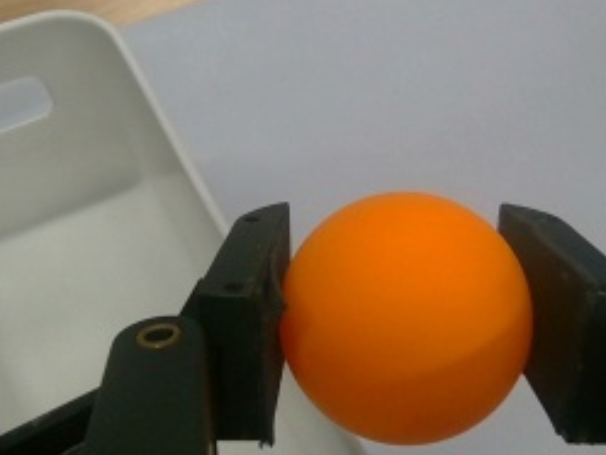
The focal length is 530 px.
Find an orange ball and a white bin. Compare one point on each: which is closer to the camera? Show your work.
Orange ball: at (407, 322), depth ≈ 8.1 cm
White bin: at (23, 222), depth ≈ 23.7 cm
Depths: 8.1 < 23.7
Closer: orange ball
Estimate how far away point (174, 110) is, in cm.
28.8
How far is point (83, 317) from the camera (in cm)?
22.9
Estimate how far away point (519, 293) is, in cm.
8.9
